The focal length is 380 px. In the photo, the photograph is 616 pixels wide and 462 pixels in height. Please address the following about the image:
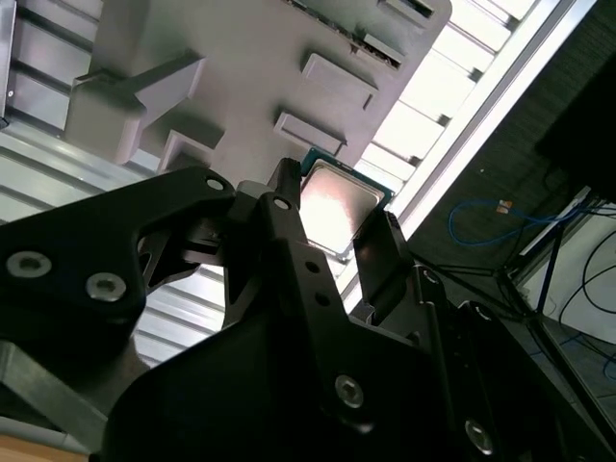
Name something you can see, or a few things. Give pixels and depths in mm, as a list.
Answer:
- grey holder tray [242, 67]: 283 mm
- cpu [338, 202]: 148 mm

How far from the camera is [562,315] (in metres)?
1.36

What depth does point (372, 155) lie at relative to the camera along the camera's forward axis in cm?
32.4

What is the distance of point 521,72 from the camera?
28.8cm

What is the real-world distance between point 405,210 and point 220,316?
0.23 m

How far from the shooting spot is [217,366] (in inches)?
2.54

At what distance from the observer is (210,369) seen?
0.06 metres

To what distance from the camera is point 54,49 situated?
0.28 meters

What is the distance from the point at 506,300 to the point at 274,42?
1.21 m

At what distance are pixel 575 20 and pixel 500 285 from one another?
3.773 ft

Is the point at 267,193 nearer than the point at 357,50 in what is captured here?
Yes

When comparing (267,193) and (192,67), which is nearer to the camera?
(267,193)

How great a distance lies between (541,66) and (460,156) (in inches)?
3.38

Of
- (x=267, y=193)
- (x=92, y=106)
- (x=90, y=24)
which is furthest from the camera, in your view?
(x=90, y=24)

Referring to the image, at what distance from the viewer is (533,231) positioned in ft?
4.27

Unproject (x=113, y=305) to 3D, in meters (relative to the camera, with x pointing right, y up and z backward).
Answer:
(-0.032, -0.013, -0.062)

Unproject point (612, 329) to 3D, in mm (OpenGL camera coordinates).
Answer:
(1141, -377, -1407)

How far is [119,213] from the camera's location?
8.2cm
